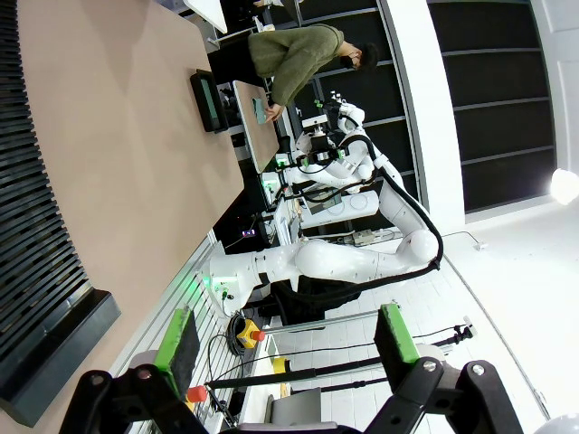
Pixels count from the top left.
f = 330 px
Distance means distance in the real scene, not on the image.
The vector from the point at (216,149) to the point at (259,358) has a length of 73.4 cm.
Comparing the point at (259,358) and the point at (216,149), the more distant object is the point at (259,358).
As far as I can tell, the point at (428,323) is 329.0 cm from the camera.
